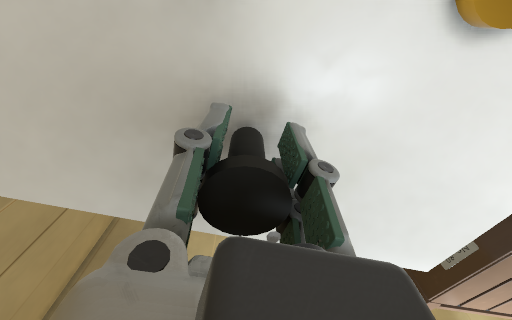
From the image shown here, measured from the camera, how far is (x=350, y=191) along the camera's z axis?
0.721 feet

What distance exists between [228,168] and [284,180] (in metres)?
0.03

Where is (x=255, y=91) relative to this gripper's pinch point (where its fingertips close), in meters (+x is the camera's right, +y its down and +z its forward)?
(0.004, -0.052, 0.025)

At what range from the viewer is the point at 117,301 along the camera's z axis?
36 millimetres

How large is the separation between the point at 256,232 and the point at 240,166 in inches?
1.79

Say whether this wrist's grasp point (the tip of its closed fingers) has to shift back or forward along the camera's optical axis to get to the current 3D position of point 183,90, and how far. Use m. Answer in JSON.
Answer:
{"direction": "forward", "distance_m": 0.024}

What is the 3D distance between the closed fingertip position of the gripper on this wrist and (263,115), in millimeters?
52

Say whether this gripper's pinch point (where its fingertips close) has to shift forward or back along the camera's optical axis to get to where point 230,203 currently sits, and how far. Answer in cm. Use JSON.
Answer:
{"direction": "back", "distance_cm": 3.2}

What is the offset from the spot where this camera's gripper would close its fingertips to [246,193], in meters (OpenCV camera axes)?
(-0.001, 0.017, -0.035)

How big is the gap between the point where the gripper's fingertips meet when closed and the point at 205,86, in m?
0.07

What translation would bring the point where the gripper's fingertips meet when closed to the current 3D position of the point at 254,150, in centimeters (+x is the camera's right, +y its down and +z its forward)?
(0.3, -0.5, -0.7)

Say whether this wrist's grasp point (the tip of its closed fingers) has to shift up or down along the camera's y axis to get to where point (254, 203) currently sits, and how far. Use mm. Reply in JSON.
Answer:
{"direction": "down", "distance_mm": 23}

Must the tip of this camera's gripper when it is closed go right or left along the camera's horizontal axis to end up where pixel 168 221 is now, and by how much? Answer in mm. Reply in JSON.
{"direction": "left", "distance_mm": 21}

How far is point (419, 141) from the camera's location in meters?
0.19

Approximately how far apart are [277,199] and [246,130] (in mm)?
66

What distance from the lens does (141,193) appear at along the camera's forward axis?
220 millimetres

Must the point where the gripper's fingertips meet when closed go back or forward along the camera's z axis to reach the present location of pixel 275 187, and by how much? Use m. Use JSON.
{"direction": "back", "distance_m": 0.037}

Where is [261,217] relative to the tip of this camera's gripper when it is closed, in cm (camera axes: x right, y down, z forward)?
(0.7, 3.1, -2.6)

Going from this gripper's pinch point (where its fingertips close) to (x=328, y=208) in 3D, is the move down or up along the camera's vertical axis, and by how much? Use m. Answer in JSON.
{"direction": "down", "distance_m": 0.019}

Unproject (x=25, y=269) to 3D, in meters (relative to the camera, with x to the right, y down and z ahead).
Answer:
(-0.774, 0.367, 0.695)
